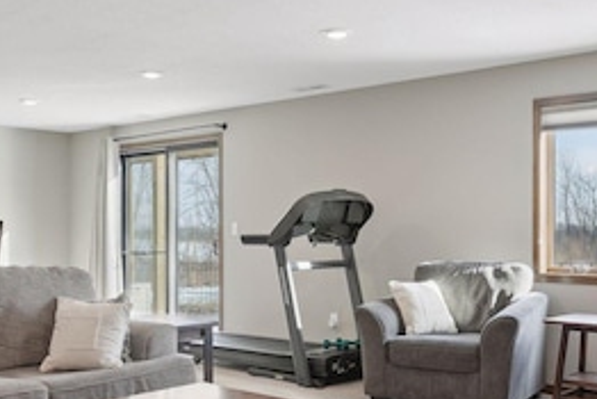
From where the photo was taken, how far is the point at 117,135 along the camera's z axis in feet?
28.8

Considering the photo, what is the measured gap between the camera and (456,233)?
6179 mm

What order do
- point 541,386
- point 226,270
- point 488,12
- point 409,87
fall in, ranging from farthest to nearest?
point 226,270 → point 409,87 → point 541,386 → point 488,12

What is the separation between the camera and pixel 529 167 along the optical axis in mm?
5810

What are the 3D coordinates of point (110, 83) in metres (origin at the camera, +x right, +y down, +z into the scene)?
(-1.48, -0.90, 6.29)

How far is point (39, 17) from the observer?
4347 millimetres

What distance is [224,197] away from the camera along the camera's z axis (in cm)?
780

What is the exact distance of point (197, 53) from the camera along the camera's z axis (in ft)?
17.5

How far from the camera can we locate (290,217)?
582 centimetres

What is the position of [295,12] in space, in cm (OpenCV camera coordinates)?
(-3, -99, 437)

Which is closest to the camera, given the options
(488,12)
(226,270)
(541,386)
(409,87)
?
(488,12)

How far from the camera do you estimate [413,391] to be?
17.0 ft

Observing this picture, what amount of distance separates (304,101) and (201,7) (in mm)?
3016

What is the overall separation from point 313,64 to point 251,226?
222cm

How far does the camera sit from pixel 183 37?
4875 millimetres

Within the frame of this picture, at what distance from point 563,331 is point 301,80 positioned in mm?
2746

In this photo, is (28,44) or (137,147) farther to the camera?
(137,147)

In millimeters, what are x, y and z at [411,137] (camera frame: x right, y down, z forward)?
(870, -475, 6478)

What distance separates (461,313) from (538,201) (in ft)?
3.17

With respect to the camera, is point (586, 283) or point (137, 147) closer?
point (586, 283)

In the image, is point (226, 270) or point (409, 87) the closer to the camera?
point (409, 87)

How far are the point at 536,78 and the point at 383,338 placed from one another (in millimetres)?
2127

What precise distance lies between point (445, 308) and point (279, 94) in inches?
100.0
